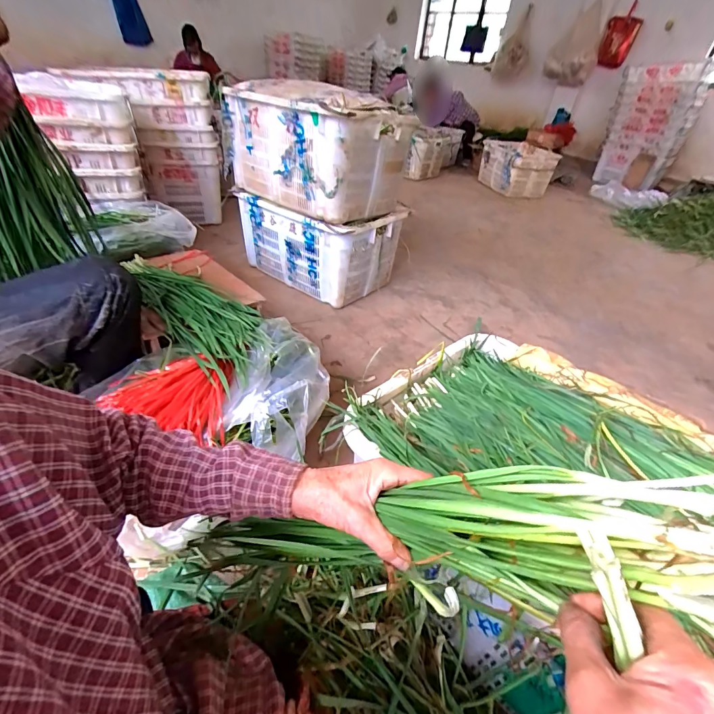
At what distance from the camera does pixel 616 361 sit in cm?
156.2

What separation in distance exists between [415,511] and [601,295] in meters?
2.156

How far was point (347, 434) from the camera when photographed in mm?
608

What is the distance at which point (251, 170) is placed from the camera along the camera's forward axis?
4.463 feet

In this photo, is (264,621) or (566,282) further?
(566,282)

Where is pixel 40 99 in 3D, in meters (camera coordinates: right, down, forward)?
(-0.989, -0.807, 1.175)

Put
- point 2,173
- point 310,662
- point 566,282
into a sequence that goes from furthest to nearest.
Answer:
point 566,282 → point 2,173 → point 310,662

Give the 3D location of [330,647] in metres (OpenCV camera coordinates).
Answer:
(-0.032, 0.354, 0.458)

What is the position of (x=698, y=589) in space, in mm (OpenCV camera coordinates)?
(165, 113, 182)

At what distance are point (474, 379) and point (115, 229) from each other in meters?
1.098

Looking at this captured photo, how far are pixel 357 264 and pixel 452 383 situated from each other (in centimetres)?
85.2

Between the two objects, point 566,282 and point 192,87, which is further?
point 566,282

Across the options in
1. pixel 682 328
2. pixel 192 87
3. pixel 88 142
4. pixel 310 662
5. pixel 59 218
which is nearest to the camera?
pixel 310 662

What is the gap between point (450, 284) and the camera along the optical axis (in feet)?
6.390

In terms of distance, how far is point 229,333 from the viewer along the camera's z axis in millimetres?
893

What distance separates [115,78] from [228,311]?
1302 mm

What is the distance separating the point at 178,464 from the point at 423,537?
235 millimetres

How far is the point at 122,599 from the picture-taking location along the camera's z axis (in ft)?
0.748

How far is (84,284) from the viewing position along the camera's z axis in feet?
2.304

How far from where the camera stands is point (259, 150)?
4.195 feet

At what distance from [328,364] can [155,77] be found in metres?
1.286

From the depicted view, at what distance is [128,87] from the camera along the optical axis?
1531mm
